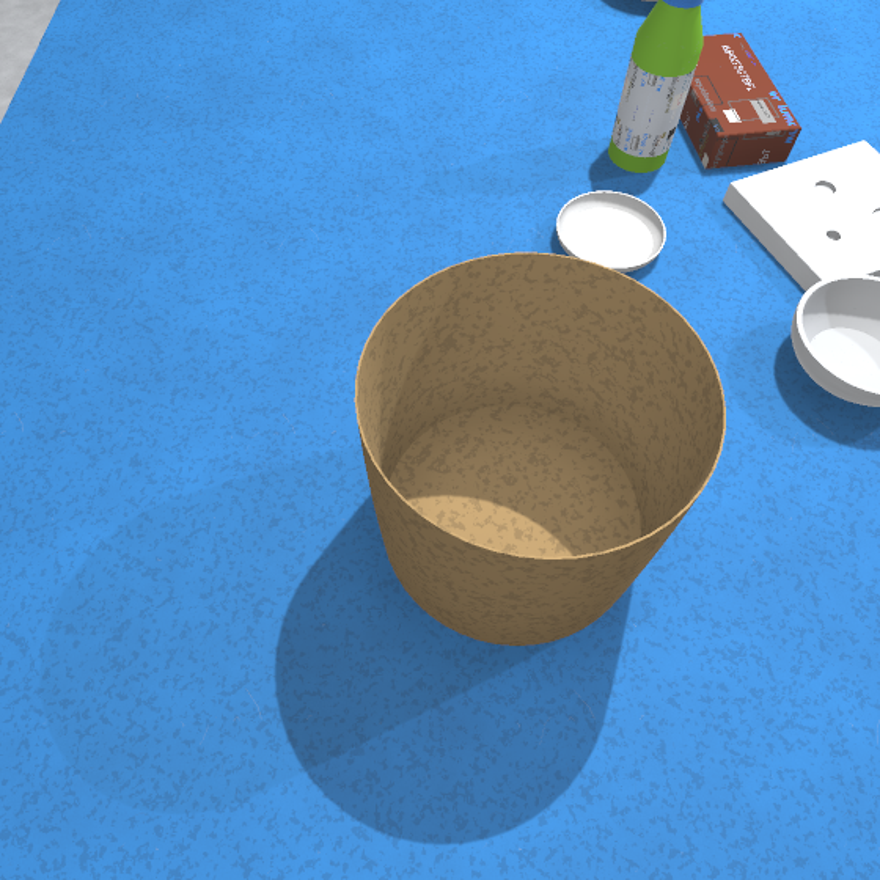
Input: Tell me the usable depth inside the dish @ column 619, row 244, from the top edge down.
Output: 10 millimeters.
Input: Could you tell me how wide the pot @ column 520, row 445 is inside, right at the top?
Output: 159 millimeters.
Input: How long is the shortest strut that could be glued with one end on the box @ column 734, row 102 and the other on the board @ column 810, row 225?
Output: 18 millimeters.
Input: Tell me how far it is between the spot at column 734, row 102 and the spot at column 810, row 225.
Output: 131 millimeters.
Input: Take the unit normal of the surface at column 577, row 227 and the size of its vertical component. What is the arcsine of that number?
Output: 89 deg.
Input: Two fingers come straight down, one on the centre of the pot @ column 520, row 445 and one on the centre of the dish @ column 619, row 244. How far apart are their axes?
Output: 245 millimeters.
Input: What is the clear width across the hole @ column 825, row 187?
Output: 16 millimeters.
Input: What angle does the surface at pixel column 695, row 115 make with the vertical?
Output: 1 deg.
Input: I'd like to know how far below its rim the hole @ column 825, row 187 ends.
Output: 4 millimeters.
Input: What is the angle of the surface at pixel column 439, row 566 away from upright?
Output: 1 deg.
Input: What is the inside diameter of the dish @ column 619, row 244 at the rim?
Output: 79 millimeters.
